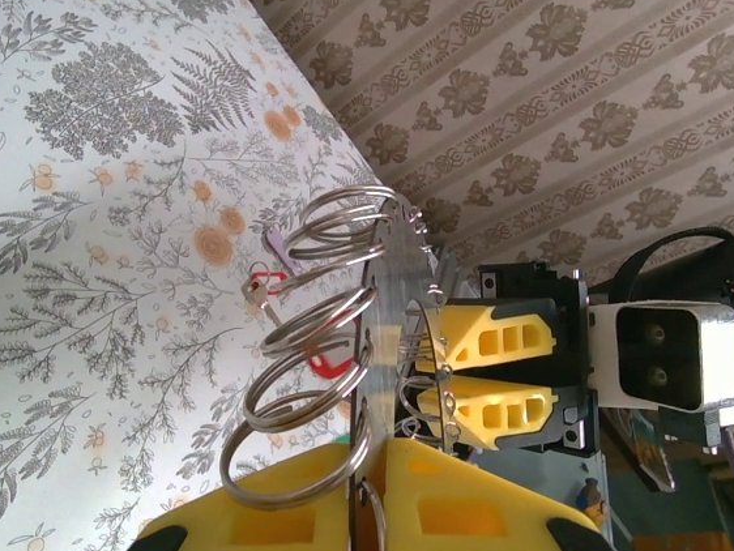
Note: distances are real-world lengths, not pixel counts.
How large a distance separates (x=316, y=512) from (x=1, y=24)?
46.5cm

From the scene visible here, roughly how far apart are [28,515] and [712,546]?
10.447ft

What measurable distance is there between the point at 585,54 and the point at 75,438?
2.233 ft

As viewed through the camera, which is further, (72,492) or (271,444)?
(271,444)

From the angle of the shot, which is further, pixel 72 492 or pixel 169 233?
pixel 169 233

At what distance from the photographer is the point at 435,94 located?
72.0 cm

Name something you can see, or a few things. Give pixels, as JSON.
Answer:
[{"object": "keyring", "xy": [384, 293]}]

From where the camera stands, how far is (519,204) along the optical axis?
2.534 feet

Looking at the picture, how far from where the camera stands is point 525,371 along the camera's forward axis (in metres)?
0.26

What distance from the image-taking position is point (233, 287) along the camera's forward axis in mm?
453

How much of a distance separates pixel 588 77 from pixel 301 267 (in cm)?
44.6

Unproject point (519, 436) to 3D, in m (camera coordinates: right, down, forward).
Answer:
(0.068, 0.072, 0.229)

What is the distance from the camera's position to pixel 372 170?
0.81m

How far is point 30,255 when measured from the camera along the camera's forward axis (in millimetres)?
327

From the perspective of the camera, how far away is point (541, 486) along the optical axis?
74.7cm

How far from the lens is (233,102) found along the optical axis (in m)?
0.56

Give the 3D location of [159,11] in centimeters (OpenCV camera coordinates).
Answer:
(-21.6, -27.6, 52.3)

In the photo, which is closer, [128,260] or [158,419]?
[158,419]
